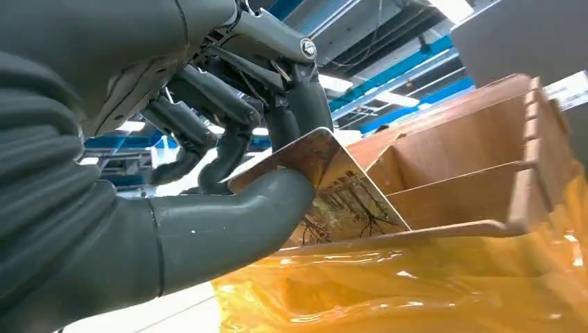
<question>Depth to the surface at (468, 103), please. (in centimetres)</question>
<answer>about 23.2 cm</answer>
